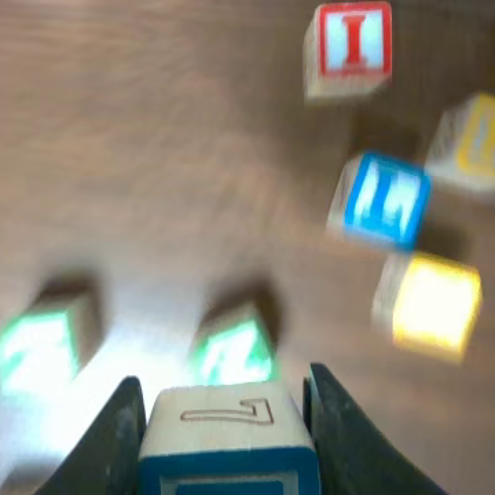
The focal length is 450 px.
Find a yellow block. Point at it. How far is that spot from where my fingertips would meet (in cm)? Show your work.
Where the fingertips would meet: pixel (210, 409), depth ≈ 9.5 cm
Yellow block: pixel (437, 304), depth ≈ 18.7 cm
Ahead = object depth - fingertip depth = 18.7 - 9.5 = 9.2 cm
Right of the fingertips ≈ 9.5 cm
Down from the fingertips ≈ -1.0 cm
Distance = sqrt(ahead^2 + right^2 + down^2) = sqrt(9.2^2 + 9.5^2 + (-1.0)^2) = 13.3 cm
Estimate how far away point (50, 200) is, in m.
0.220
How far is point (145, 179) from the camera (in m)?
0.218
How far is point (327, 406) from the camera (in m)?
0.075
